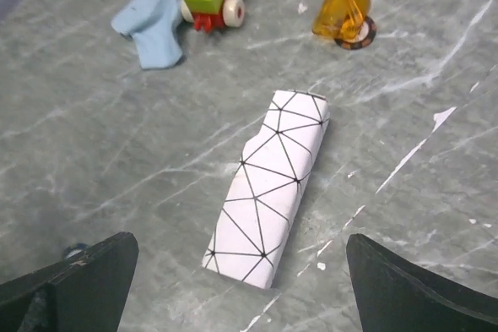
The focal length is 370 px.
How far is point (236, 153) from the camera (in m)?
0.345
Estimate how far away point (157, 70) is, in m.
0.395
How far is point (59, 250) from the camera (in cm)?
36.2
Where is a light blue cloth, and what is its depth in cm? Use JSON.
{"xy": [148, 19], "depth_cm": 40.4}
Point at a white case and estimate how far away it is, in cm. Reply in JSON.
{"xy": [265, 194], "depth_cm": 28.7}
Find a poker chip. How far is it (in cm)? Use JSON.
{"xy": [366, 35], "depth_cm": 34.4}
